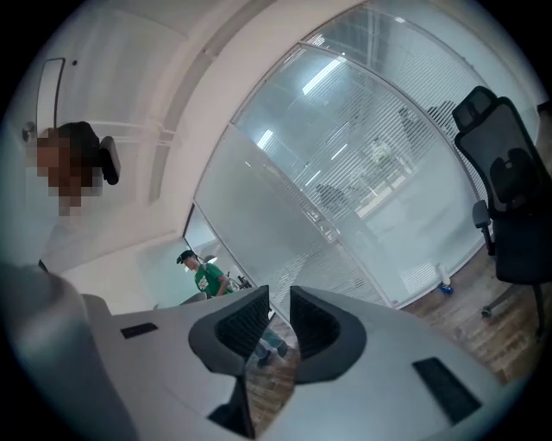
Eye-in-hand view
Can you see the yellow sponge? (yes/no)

No

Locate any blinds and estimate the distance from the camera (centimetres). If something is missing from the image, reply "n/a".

<370, 164>, 65 centimetres

